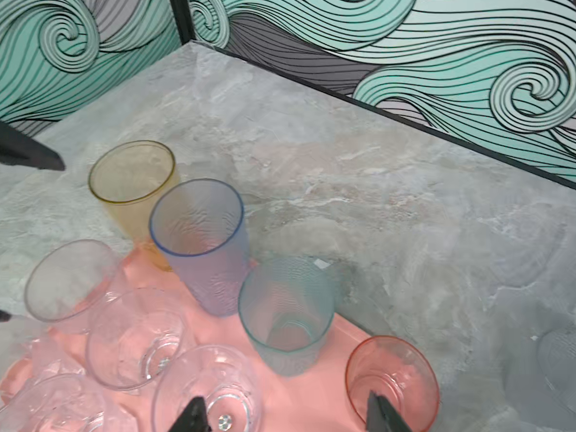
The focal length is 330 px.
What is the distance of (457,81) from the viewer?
54.4 centimetres

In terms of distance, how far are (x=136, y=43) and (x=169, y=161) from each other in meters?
0.552

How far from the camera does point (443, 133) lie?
23.66 inches

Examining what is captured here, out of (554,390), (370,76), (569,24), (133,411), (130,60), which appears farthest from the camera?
(130,60)

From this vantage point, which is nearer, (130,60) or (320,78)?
(320,78)

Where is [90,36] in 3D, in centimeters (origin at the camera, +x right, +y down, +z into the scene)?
(-39.4, -33.3, 65.3)

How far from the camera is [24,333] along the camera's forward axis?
1.208ft

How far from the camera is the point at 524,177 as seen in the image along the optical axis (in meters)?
0.511

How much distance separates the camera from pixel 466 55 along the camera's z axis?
515 mm

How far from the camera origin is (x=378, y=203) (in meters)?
0.485

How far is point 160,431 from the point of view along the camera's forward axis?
0.290m

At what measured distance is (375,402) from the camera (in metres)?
0.089

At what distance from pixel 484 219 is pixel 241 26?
60.3 centimetres

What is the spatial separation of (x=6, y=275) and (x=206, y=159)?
311mm

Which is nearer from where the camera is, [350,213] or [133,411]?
[133,411]

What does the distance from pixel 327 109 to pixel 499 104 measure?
27.5 cm

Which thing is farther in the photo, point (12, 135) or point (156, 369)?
point (156, 369)

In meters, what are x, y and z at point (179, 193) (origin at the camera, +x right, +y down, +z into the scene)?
(-0.102, -0.019, 0.306)

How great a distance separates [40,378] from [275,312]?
0.916 ft

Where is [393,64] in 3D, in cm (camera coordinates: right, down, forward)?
(18.3, -24.6, 58.6)

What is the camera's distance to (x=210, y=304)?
0.350 m

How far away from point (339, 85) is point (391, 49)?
0.402 ft

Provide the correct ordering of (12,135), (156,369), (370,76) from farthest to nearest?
(370,76) → (156,369) → (12,135)
